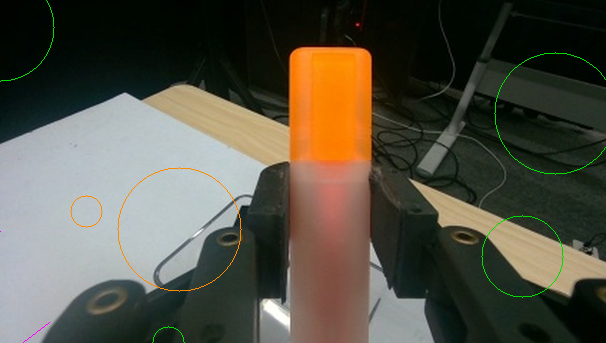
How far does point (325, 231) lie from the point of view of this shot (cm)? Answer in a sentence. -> The camera is 8.5 centimeters from point (325, 231).
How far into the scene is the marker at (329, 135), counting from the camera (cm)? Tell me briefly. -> 8.3 centimeters or so.
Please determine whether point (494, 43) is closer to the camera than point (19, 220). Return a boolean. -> false
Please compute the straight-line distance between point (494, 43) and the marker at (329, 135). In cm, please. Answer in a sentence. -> It's about 130.5 centimeters.
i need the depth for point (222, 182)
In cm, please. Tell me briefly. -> Close to 31.2 centimeters.
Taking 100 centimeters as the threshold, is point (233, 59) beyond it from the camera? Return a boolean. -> true
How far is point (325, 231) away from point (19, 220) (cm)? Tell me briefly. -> Around 30.9 centimeters.
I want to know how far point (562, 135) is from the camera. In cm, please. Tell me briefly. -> Around 144.5 centimeters.
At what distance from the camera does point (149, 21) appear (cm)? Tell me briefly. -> Approximately 100.1 centimeters.
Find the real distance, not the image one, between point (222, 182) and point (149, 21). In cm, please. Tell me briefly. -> Around 94.6 centimeters.
